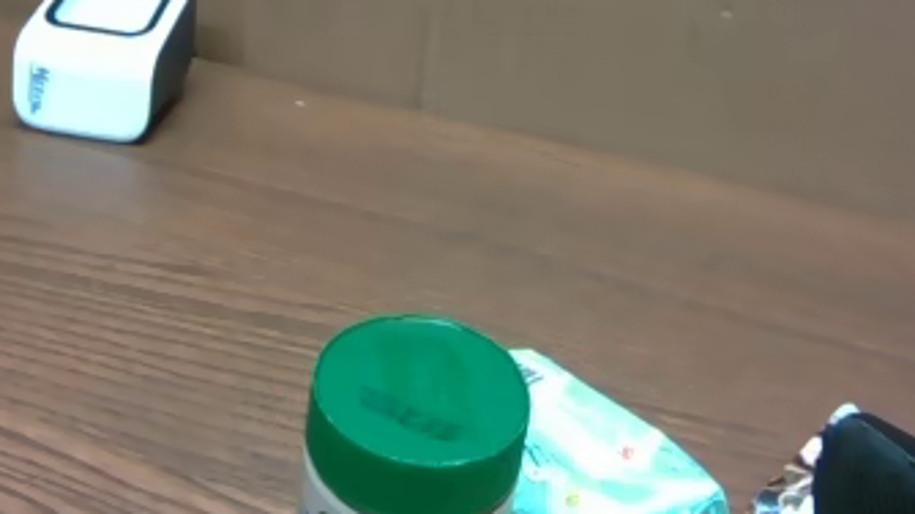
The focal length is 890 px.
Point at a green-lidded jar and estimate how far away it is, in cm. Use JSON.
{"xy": [419, 403], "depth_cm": 25.1}
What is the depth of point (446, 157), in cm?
59.4
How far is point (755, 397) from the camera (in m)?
0.401
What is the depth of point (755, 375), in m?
0.416
